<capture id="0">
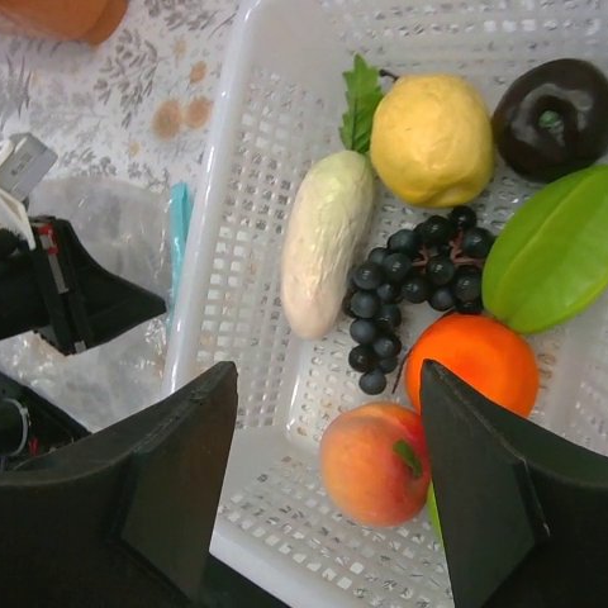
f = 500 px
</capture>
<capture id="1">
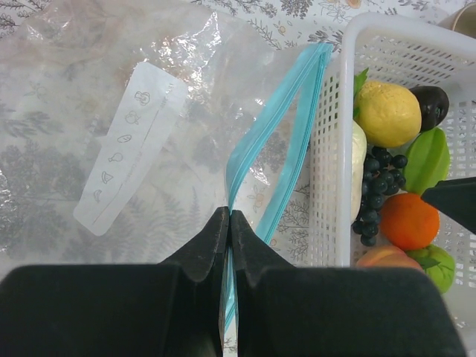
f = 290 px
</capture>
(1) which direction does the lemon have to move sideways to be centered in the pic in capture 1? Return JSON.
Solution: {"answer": "left"}
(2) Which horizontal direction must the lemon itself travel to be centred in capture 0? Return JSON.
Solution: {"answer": "left"}
